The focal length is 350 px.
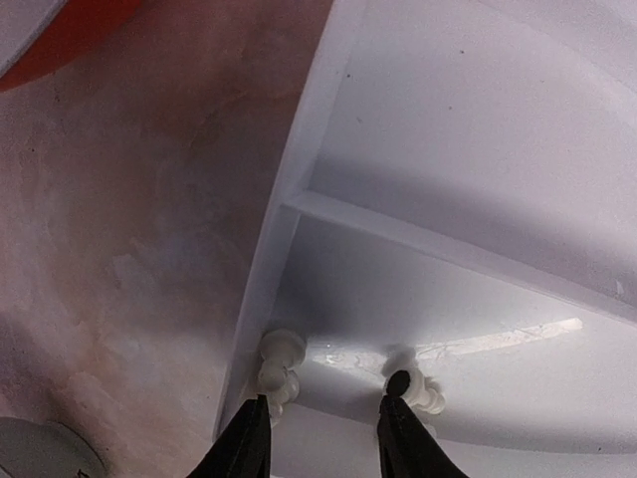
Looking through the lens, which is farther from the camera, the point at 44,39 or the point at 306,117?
the point at 306,117

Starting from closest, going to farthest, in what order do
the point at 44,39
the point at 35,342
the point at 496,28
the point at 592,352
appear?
the point at 44,39, the point at 496,28, the point at 592,352, the point at 35,342

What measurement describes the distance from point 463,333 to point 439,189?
0.05 metres

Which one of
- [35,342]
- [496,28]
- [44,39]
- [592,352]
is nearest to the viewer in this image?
[44,39]

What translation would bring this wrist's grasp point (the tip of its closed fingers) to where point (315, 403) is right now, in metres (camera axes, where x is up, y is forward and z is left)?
(-0.011, 0.029, 0.003)

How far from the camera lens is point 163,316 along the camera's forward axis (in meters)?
0.12

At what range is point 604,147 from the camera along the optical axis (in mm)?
93

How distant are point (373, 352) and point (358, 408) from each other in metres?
0.03

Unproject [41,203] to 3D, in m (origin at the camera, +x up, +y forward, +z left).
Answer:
(0.016, 0.119, 0.121)

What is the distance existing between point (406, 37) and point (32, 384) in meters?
0.25

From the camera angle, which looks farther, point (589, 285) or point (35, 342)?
point (35, 342)

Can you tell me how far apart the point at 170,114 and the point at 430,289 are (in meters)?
0.10

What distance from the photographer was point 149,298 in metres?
0.12

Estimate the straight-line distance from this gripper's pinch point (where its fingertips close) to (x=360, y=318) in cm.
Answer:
3.4

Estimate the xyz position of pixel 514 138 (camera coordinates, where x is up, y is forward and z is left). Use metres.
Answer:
(0.032, 0.097, -0.062)

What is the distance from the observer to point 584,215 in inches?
3.91

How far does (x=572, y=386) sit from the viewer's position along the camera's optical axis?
0.373 feet

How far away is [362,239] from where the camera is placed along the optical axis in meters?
0.11

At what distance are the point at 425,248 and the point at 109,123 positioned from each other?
119 mm

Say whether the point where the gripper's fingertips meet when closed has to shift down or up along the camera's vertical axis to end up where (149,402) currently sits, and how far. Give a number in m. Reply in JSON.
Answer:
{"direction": "down", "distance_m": 0.024}

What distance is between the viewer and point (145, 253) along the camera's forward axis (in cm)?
11.9

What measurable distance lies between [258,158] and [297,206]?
0.065 feet

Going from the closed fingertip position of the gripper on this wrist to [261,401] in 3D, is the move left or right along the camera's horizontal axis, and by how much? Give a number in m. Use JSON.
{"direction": "left", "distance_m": 0.018}

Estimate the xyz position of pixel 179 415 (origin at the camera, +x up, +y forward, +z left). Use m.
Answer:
(-0.079, 0.136, 0.063)

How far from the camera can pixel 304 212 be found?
10.6 cm

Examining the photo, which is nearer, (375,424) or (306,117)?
(306,117)

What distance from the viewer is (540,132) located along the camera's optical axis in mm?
95
